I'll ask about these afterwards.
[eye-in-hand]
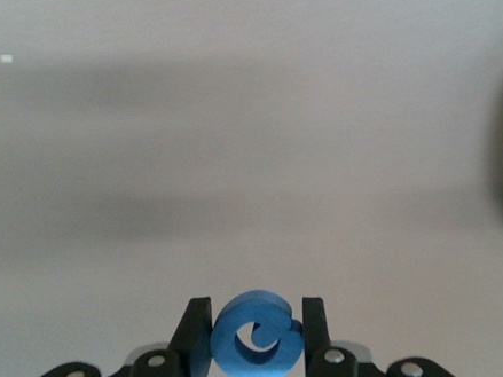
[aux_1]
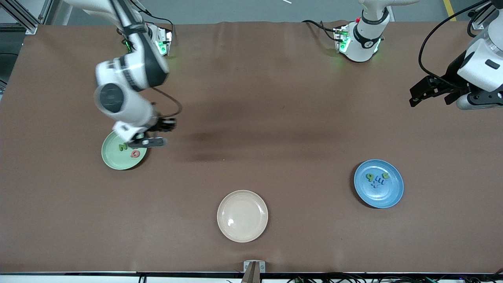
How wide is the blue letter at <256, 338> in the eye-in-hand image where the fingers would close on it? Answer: Around 1.2 inches, I'd say.
